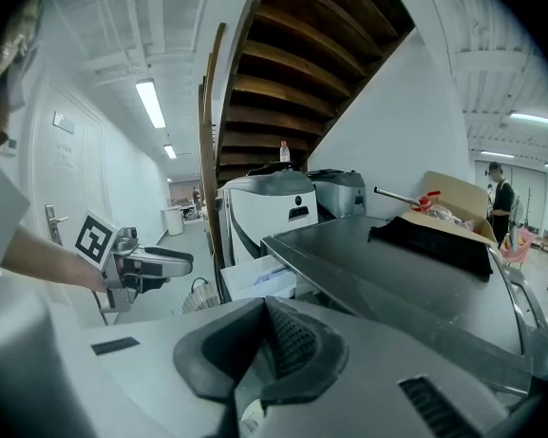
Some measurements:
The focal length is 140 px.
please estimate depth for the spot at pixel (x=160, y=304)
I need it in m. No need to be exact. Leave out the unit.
1.14
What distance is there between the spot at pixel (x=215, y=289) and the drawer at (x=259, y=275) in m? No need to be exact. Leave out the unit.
0.79
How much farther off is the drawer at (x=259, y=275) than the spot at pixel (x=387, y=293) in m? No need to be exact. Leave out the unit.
0.18
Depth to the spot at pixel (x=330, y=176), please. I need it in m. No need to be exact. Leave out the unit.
1.11
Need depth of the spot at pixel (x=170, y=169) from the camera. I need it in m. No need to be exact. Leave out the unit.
3.81
